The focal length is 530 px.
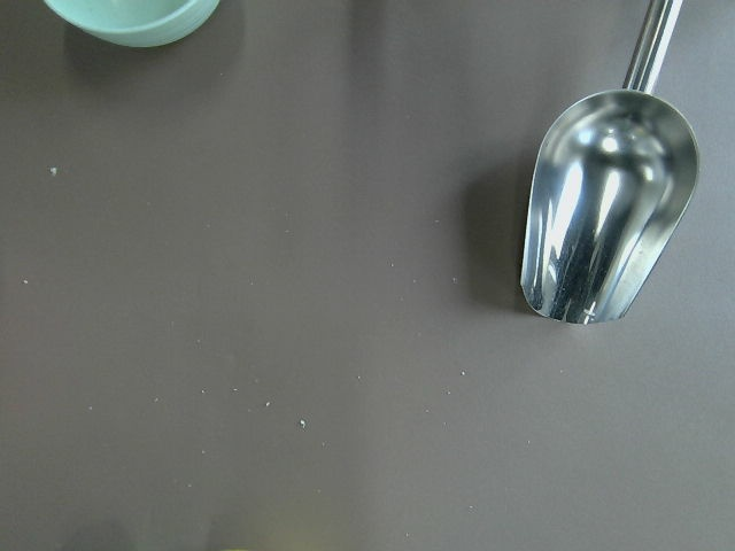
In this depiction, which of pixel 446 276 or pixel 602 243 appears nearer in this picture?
pixel 602 243

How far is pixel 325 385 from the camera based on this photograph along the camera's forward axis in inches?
14.17

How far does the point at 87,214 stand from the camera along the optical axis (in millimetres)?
380

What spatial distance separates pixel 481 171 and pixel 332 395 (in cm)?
18.5

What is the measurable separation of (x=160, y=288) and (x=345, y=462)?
0.574 feet

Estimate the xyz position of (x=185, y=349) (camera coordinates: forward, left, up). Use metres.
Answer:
(0.367, 0.127, -0.052)

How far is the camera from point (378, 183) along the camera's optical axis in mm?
372

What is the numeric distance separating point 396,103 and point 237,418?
24.5cm

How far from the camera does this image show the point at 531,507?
13.59 inches

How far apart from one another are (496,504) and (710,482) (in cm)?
13.8

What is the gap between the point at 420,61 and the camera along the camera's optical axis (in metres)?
0.380

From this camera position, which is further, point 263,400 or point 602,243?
point 263,400

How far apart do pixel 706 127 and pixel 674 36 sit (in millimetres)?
70

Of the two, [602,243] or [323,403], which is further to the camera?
[323,403]

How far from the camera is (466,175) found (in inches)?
14.55

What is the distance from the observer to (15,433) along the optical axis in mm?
367

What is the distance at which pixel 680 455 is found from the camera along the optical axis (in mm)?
344

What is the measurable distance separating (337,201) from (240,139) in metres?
0.083

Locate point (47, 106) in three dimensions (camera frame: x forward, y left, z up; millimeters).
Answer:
(390, 237, 124)

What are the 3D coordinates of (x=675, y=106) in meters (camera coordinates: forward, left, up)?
(0.367, -0.213, 0.116)

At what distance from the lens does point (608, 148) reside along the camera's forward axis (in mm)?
340
